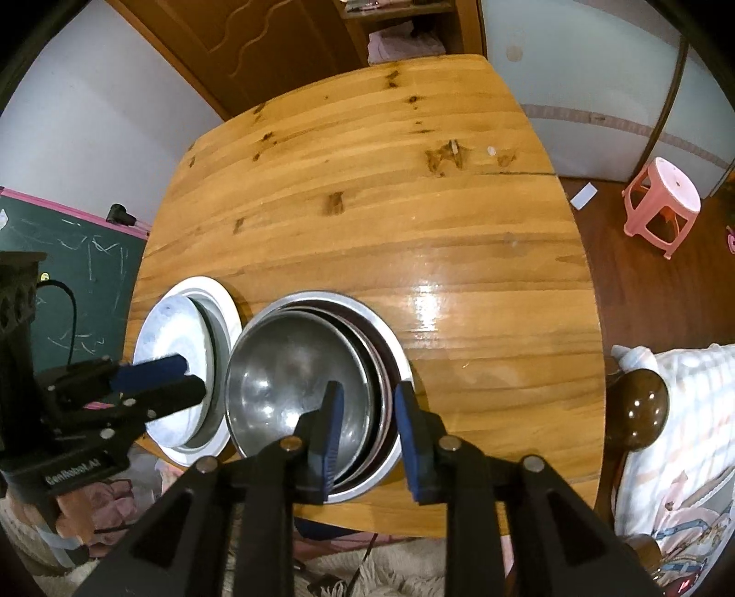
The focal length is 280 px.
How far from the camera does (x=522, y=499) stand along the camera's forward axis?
56mm

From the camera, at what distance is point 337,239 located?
0.869ft

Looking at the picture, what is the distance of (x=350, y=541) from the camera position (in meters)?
0.27

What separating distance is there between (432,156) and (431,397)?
0.24 metres

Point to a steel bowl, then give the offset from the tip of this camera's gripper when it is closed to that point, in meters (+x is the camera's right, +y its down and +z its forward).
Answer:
[293, 368], offset (-0.047, -0.004, 0.040)

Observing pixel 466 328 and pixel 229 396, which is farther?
pixel 466 328

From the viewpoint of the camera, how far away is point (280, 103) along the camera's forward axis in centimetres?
39.8

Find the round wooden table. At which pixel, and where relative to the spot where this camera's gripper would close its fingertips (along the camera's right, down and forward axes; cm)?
(414, 207), offset (4.2, -14.0, 12.0)

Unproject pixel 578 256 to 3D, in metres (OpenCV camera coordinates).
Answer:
(0.183, -0.052, 0.191)

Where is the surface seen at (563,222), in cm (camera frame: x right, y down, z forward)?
(17.9, -8.6, 20.1)

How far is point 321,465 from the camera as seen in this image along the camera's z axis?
0.07 meters

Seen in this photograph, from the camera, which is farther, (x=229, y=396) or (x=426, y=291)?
(x=426, y=291)

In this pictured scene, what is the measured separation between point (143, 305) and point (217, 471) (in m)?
0.46

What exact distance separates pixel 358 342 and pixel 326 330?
0.065 ft

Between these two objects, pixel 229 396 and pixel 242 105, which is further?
pixel 242 105

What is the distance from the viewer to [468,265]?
22.0 cm

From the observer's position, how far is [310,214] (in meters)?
0.28

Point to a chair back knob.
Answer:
[639, 409]

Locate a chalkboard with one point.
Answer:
[68,257]

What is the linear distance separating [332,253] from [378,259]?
0.05 metres

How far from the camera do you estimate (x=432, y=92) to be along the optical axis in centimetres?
29.2

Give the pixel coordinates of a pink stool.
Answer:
[662,202]
